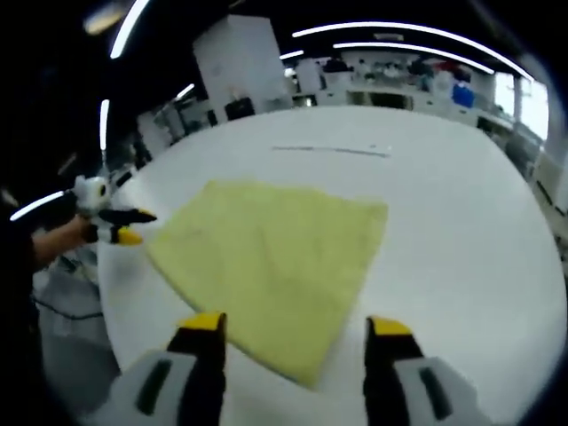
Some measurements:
Q: How far does the garment at (275,262) lie from the point of view of this shot, in inches?
A: about 7.8in
Q: At what distance from the camera does pixel (341,376) appear, in inches?
A: about 4.2in
Q: how much behind pixel (375,322) is pixel (227,239)
In inches, please.
A: about 6.0in
